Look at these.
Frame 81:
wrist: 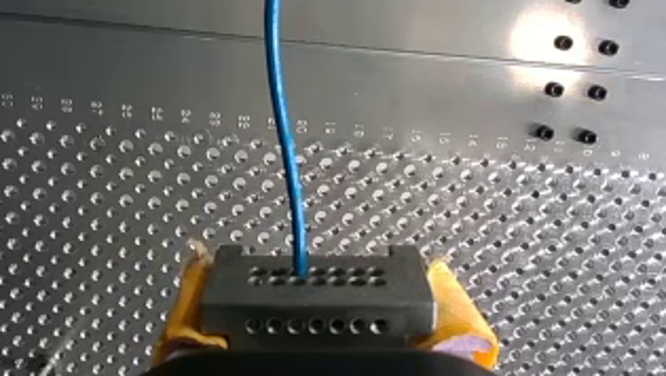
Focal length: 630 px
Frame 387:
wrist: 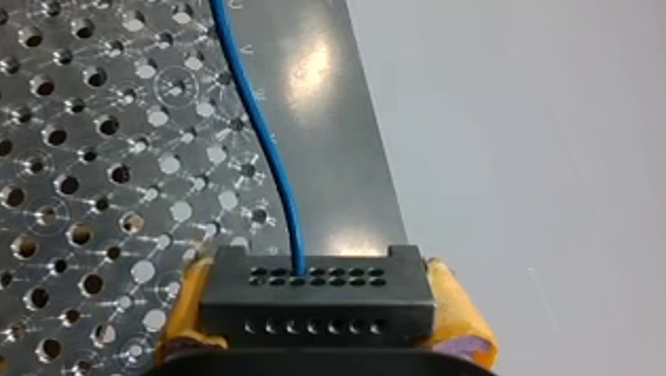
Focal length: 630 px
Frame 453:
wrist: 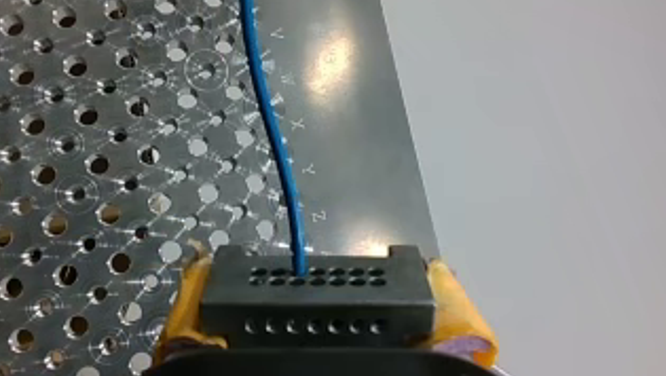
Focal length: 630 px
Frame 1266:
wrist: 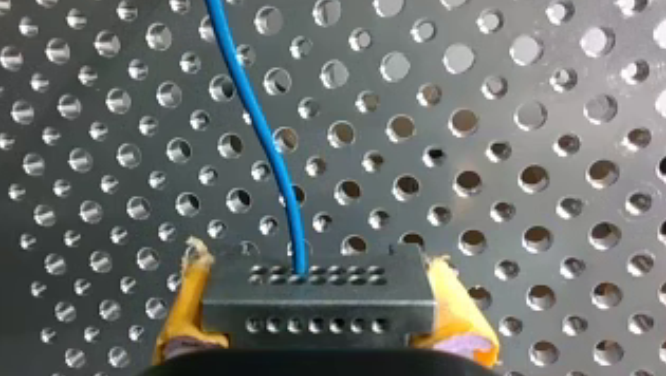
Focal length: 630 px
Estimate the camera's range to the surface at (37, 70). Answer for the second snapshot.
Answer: About 24.7 centimeters.
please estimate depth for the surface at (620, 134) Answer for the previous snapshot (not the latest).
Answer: About 32.4 centimeters.
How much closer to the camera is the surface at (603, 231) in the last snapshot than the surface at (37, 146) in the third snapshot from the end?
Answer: 3.3 centimeters.
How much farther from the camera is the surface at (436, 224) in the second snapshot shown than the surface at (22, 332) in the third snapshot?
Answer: 6.1 centimeters.
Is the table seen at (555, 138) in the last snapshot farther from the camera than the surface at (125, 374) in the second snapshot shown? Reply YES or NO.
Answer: NO.
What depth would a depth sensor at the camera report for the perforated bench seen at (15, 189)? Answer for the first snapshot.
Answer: About 44.3 centimeters.
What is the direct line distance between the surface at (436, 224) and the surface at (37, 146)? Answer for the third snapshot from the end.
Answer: About 17.5 centimeters.
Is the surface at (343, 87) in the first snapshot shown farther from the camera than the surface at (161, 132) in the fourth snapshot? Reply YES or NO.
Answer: YES.
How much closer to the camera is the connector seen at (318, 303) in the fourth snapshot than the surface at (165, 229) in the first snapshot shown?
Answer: 34.5 centimeters.
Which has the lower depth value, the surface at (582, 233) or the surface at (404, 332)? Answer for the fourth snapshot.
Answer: The surface at (404, 332).
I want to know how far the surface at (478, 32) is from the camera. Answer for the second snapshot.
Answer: About 31.3 centimeters.
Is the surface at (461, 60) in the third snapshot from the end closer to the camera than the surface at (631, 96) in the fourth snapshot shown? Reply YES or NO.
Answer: NO.
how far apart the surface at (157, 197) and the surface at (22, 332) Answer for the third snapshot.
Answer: About 7.1 centimeters.
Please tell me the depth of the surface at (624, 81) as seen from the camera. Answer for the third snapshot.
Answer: About 32.7 centimeters.
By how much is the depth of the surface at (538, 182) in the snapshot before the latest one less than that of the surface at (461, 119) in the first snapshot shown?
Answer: 13.4 centimeters.
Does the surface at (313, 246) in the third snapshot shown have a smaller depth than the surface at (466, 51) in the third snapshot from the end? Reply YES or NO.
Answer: YES.
